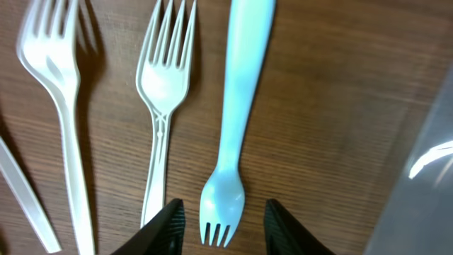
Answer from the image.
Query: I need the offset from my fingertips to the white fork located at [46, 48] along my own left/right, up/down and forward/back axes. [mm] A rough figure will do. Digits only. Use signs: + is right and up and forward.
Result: [-90, +58, +49]
